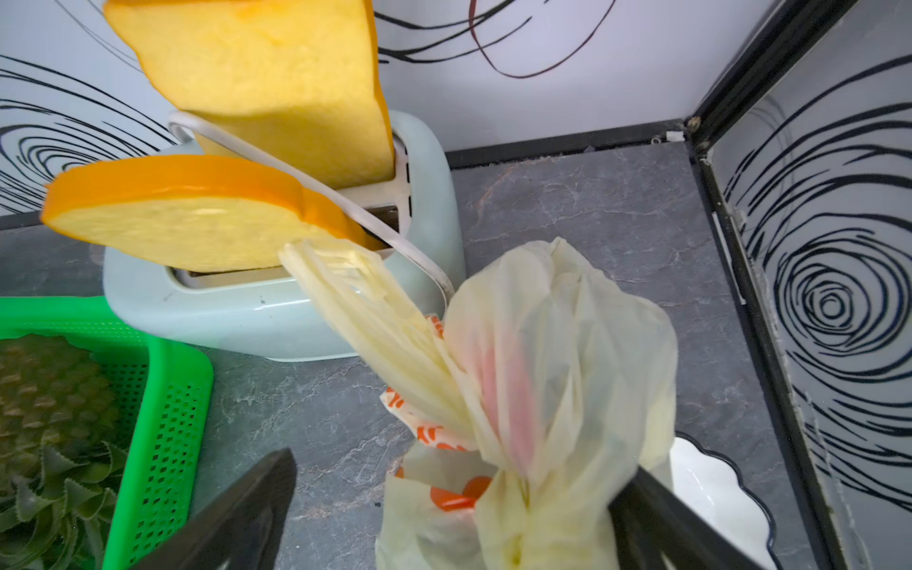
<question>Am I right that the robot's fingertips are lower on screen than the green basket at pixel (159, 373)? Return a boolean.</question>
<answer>true</answer>
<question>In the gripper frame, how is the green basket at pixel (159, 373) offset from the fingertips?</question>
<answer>left: 221 mm / down: 78 mm / forward: 124 mm</answer>
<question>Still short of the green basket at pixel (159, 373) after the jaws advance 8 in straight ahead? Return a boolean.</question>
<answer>false</answer>
